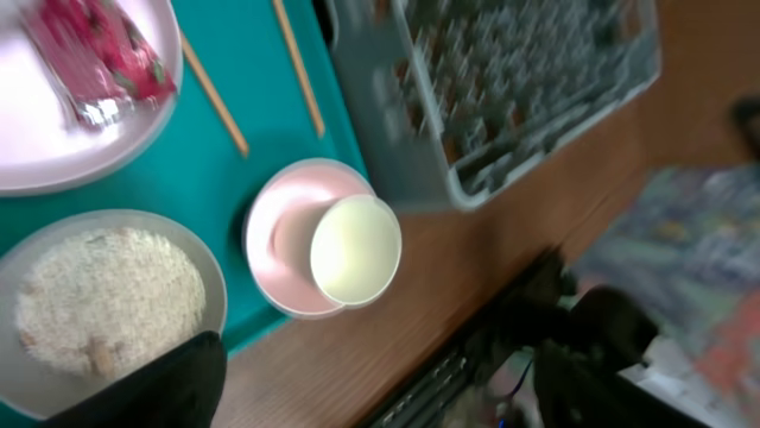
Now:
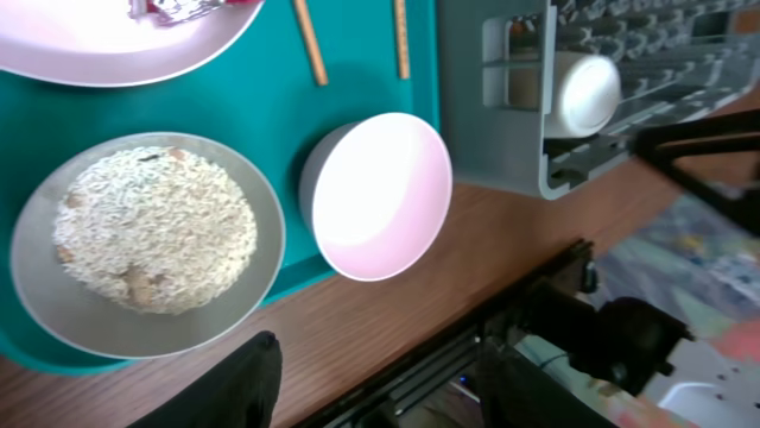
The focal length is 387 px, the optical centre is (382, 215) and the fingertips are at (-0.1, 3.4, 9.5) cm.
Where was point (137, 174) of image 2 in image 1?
[86, 255]
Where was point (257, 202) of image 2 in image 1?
[198, 262]
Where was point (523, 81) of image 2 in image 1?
[415, 112]
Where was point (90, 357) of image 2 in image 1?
out of view
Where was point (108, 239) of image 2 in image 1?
[66, 317]
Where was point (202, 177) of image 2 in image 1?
[146, 248]
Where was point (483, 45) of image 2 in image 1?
[378, 91]
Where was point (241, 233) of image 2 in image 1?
[189, 291]
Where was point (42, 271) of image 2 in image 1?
[5, 355]
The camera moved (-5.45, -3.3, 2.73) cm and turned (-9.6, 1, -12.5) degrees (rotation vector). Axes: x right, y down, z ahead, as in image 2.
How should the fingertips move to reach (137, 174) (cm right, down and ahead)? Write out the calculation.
Same point in image 1: (86, 255)
Lens distortion: small
Corrected for the turn = (86, 255) rotated by (9.6, -1, 12.5) degrees = (77, 123)
Parallax in x = 77 - 137 = -60 px
Pixels from centre = 77 - 382 = -305 px
Depth = (focal length * move right - pixels from centre * move ahead) / parallax = (387 * (-5.45) - (-305) * 2.73) / (-60) = (-2109.15 - (-832.65)) / (-60) = -1276.5 / (-60) = 21.3 cm
Right of the camera = (x - centre x) * depth / focal length = (137 - 382) * 21.3 / 387 = -13.5 cm
Down from the camera = (y - centre y) * depth / focal length = (174 - 215) * 21.3 / 387 = -2.3 cm
Offset = (right, down, depth) - fingertips = (-13.5, -2.3, 21.3) - (-0.1, 3.4, 9.5) = (-13.4, -5.7, 11.8) cm
If I closed now, would that point be between the fingertips? no
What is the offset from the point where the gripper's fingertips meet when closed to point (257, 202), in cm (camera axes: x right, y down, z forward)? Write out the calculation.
Same point in image 1: (198, 262)
Lens distortion: small
Corrected for the turn = (198, 262) rotated by (9.6, -1, 12.5) degrees = (190, 155)
Parallax in x = 190 - 257 = -67 px
Pixels from centre = 190 - 382 = -192 px
Depth = (focal length * move right - pixels from centre * move ahead) / parallax = (387 * (-5.45) - (-192) * 2.73) / (-67) = (-2109.15 - (-524.16)) / (-67) = -1584.99 / (-67) = 23.7 cm
Right of the camera = (x - centre x) * depth / focal length = (257 - 382) * 23.7 / 387 = -7.7 cm
Down from the camera = (y - centre y) * depth / focal length = (202 - 215) * 23.7 / 387 = -0.8 cm
Offset = (right, down, depth) - fingertips = (-7.7, -0.8, 23.7) - (-0.1, 3.4, 9.5) = (-7.6, -4.2, 14.2) cm
If I closed now, would that point be between the fingertips? no
